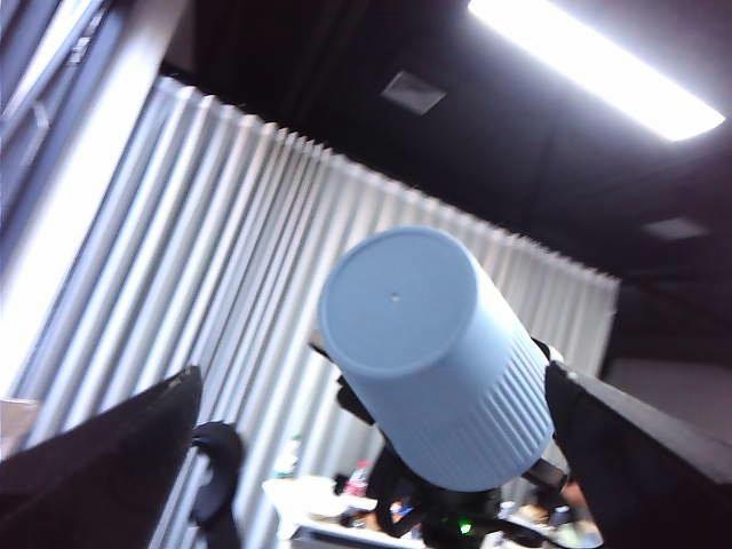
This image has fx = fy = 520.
Q: What's the lateral misalignment of the pale blue ribbed plastic cup @ (423, 336) relative to the jaws, in millimeters? Roughly is fine.
A: right 19 millimeters
Q: How far is the pale blue ribbed plastic cup @ (423, 336) from me, looking through this camera, in millimeters? Roughly is fine.
A: 199 millimeters
